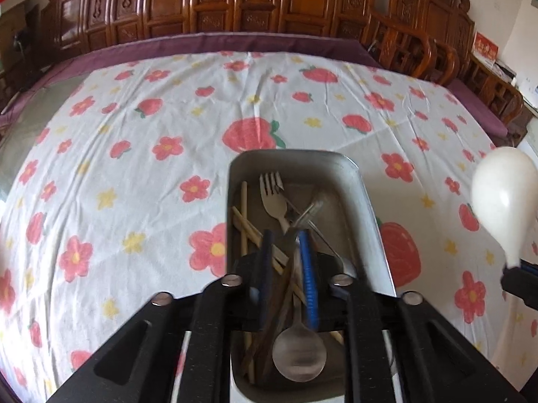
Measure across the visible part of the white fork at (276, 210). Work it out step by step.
True span ~ 6.3 cm
Edges: (265, 173), (283, 232)
Span in pixels = sqrt((283 - 265)**2 + (232 - 173)**2) = 62 px
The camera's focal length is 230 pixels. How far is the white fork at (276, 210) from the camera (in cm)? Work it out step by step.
Distance from the camera = focal length * true span / span in pixels = 230 * 6.3 / 62 = 23.4 cm
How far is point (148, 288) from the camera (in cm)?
16.5
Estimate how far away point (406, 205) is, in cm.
26.4
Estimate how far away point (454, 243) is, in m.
0.236
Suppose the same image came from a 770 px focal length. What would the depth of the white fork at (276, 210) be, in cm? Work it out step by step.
Distance from the camera = focal length * true span / span in pixels = 770 * 6.3 / 62 = 78.2 cm
